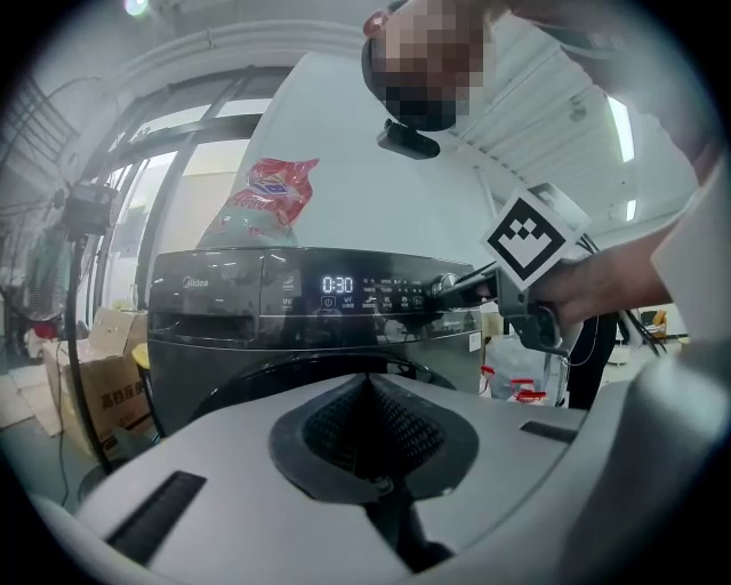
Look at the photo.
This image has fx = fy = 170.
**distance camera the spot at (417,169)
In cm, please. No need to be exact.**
140 cm

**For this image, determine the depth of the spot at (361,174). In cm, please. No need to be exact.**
122 cm

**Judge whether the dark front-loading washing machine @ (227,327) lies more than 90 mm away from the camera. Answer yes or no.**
Yes

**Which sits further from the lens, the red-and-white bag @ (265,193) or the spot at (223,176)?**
The spot at (223,176)

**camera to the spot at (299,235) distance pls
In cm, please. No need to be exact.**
104 cm

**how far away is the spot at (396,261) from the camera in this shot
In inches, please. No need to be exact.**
10 in

